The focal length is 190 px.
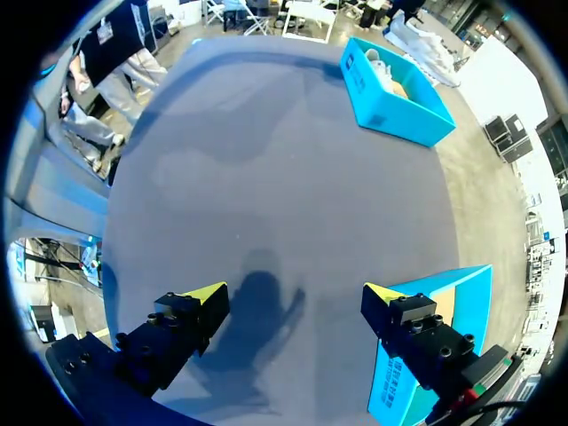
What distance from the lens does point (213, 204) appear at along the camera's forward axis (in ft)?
1.089

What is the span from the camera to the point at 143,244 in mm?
285

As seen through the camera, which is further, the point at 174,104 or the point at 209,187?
the point at 174,104

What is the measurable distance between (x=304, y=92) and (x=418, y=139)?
0.377 metres

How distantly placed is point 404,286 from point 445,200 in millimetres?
336

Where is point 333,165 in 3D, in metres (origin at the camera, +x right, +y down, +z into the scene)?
(0.081, -0.116, 0.396)

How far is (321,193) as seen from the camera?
37.5 cm

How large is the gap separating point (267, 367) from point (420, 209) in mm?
512

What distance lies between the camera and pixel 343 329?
1.032ft

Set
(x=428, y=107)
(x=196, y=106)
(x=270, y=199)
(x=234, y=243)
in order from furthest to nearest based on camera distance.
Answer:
(x=428, y=107), (x=196, y=106), (x=270, y=199), (x=234, y=243)

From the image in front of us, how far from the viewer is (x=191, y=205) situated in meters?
0.324

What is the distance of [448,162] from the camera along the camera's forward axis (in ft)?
1.656

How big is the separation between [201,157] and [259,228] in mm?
203

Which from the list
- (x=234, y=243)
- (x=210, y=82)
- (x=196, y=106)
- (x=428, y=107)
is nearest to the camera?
(x=234, y=243)

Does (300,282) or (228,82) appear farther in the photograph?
(228,82)

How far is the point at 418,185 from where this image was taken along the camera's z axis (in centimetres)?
43.5

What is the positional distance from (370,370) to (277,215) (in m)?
0.412

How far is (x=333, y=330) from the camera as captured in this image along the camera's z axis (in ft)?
1.021

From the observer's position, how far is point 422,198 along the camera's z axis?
1.400ft

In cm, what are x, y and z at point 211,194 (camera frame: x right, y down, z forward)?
(-16.5, -4.5, 33.5)

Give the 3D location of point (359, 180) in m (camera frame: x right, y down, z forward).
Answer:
(0.143, -0.085, 0.399)

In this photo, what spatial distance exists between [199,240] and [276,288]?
16.7 cm

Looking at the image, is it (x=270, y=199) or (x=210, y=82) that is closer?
(x=270, y=199)
